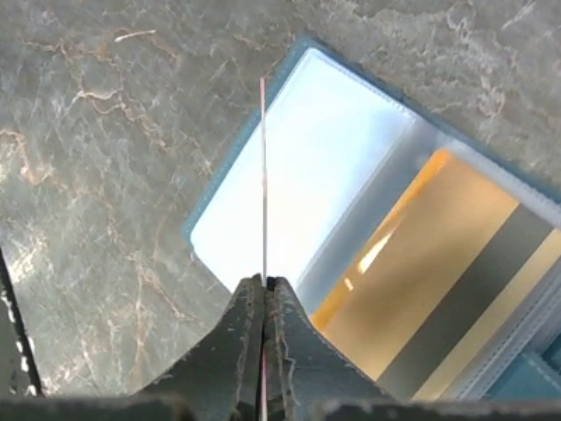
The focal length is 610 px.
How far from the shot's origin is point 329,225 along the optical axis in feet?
0.719

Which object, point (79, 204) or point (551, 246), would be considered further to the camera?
point (79, 204)

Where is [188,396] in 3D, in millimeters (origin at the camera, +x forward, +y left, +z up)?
(76, 12, -24)

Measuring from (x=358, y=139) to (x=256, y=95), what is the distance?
0.224 feet

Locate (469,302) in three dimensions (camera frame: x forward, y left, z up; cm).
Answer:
(17.9, -5.6, -2.7)

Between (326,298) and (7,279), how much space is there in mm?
238

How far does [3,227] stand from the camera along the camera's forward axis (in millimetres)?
379

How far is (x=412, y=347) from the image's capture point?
0.617ft

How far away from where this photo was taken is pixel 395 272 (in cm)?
19.8

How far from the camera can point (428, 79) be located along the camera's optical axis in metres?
0.221

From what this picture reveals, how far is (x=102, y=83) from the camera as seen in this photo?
341 millimetres

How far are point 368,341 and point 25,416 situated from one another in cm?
17.4

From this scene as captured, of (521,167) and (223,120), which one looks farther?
(223,120)

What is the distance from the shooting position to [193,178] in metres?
0.284

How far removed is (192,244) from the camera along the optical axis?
0.259 m

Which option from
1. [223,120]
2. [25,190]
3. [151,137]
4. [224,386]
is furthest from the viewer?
[25,190]

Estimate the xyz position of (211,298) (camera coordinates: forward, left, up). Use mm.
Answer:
(264, 30, -39)

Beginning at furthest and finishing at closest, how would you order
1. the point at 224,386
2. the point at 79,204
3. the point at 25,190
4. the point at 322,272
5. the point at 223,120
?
the point at 25,190
the point at 79,204
the point at 223,120
the point at 322,272
the point at 224,386

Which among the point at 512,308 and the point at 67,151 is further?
the point at 67,151

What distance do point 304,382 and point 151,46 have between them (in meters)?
0.272

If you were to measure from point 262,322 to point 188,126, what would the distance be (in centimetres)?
19.6

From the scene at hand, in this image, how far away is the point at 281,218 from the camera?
0.233 meters

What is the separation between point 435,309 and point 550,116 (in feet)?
0.235
